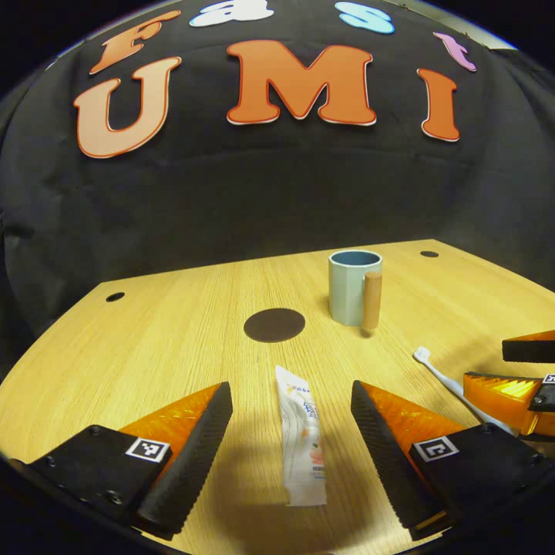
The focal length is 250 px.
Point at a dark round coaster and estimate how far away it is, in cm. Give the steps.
Position in the image: (274, 324)
Endpoints: (243, 325), (304, 325)
Span in pixels = 304 - 243 = 61 px
Physical span: about 8.5 cm
Distance from the camera = focal length * physical span / span in pixels = 250 * 8.5 / 61 = 34.8 cm
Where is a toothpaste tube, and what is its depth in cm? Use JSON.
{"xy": [301, 435], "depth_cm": 16.4}
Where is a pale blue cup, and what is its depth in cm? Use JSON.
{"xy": [353, 287], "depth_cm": 29.6}
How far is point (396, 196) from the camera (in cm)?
59.8
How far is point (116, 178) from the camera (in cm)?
43.7
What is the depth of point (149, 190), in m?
0.475
